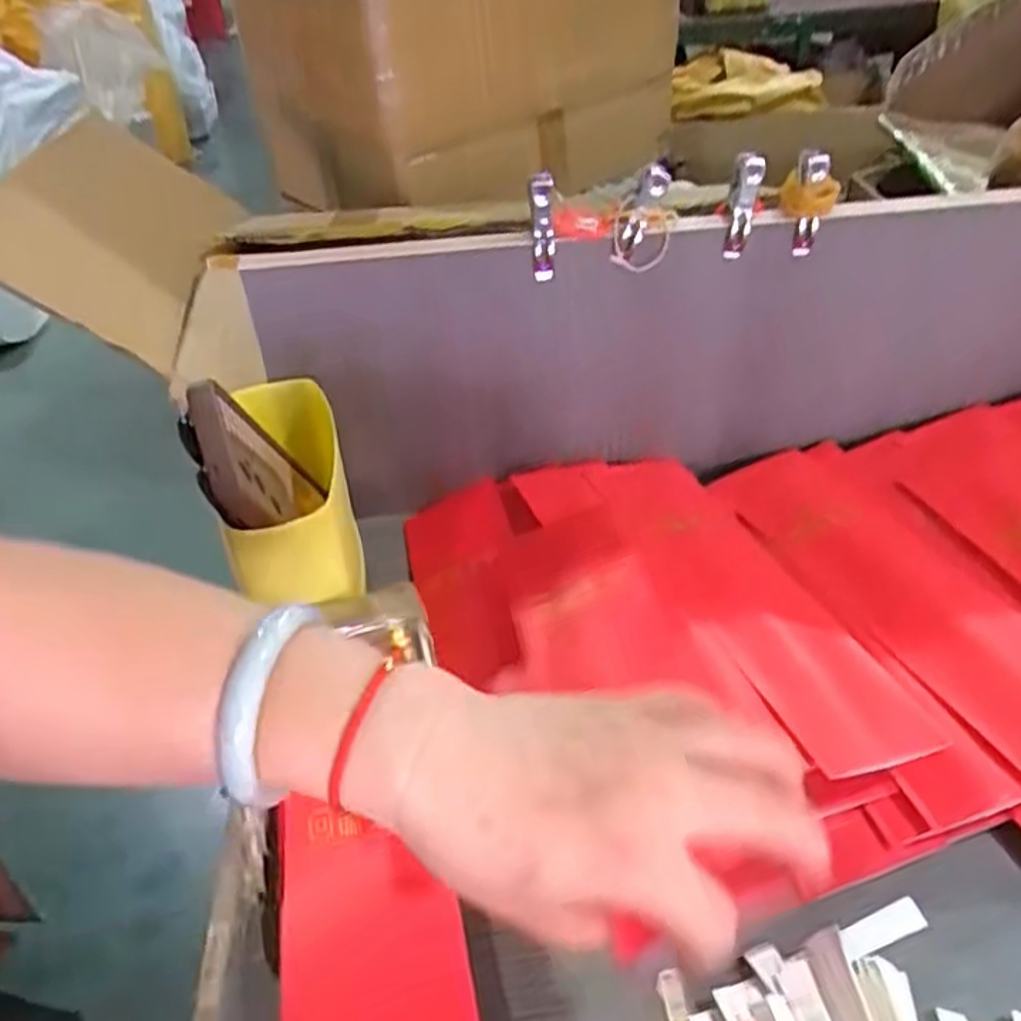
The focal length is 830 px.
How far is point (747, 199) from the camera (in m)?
0.49
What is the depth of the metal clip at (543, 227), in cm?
50.2
